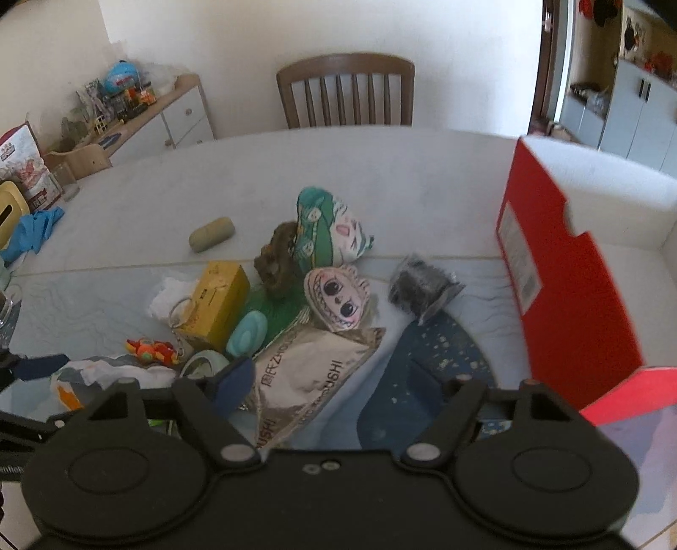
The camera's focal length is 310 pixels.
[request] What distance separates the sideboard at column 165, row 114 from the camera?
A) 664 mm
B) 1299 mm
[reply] A) 664 mm
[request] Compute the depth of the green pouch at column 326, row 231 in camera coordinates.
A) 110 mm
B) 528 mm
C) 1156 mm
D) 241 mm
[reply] D) 241 mm
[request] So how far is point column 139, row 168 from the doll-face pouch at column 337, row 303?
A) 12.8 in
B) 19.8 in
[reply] B) 19.8 in
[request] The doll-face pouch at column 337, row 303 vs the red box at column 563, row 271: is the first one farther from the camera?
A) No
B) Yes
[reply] B) Yes
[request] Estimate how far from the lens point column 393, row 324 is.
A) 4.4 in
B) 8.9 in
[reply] B) 8.9 in
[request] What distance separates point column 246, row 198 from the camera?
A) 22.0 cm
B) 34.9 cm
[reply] B) 34.9 cm
